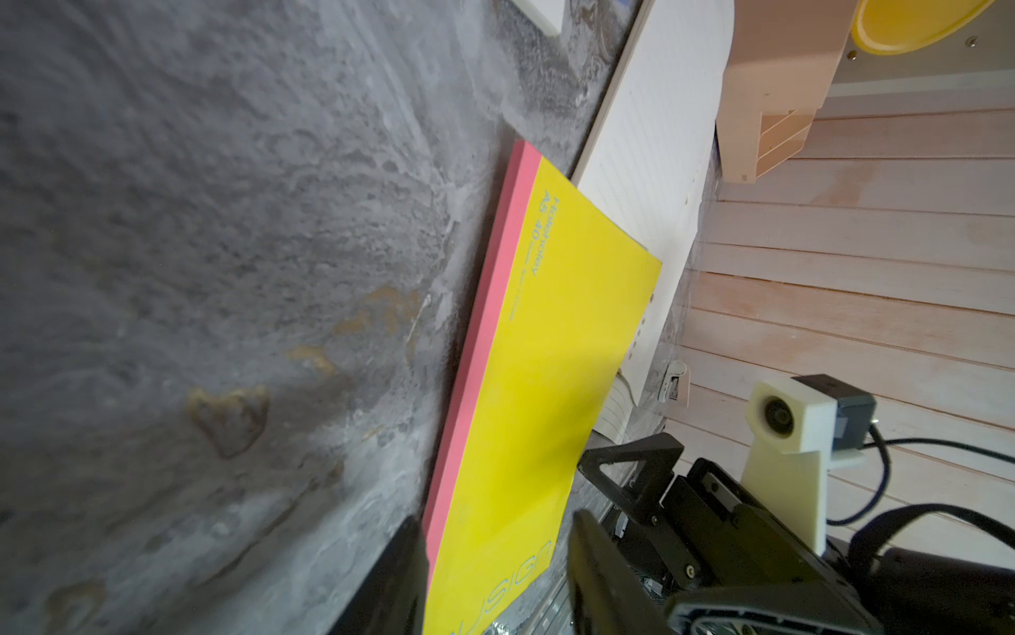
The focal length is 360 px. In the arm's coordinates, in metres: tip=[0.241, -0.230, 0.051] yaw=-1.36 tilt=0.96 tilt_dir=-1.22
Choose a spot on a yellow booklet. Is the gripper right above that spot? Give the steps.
Yellow booklet: pixel (569, 276)
Going straight down, the gripper lands at: (406, 468)
Offset right in the picture ≈ 0.087 m
Offset up in the picture ≈ 0.045 m
Picture right, in the arm's axes = (cos(yaw), sin(yaw)) = (cos(-1.36), sin(-1.36)) = (0.209, -0.978)
Picture up, in the arm's axes = (-sin(yaw), cos(yaw)) = (0.978, 0.209)
Move = offset right × picture right + offset up × picture up = 0.087 × (0.209, -0.978) + 0.045 × (0.978, 0.209) = (0.062, -0.076) m
New position = tip + move = (0.241, -0.230) + (0.062, -0.076) = (0.303, -0.306) m
Distance to move = √(0.062² + (-0.076)²) = 0.098 m
Lined up (within 0.02 m)? 0.098 ≥ 0.02, so no
